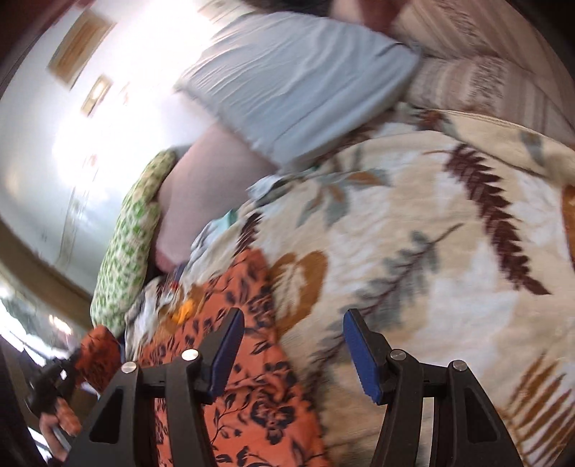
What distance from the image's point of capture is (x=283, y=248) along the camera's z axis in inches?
13.24

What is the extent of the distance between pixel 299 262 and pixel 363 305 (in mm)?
118

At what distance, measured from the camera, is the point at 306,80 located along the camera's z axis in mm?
283

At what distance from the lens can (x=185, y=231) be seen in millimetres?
537

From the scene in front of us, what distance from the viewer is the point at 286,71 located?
0.956 ft

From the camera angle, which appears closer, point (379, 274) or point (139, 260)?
point (379, 274)

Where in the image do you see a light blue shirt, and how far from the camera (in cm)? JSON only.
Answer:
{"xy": [298, 79], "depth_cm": 28.6}

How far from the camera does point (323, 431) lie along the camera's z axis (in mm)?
150

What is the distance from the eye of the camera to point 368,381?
0.069m

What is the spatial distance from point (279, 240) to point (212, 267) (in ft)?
0.586

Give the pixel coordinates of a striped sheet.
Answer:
(485, 83)

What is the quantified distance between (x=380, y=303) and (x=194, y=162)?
0.519 metres

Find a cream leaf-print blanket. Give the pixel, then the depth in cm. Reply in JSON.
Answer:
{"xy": [431, 252], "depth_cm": 18.1}

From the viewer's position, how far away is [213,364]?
69 mm

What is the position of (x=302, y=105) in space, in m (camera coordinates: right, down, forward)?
(0.016, -0.232, 0.290)

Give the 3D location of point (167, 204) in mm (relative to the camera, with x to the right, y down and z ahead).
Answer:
(-335, -130, 518)

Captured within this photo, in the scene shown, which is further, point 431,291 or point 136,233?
point 136,233

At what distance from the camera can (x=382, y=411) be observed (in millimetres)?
132

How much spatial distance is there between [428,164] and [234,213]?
0.411 meters

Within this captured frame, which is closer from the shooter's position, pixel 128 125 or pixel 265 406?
pixel 265 406
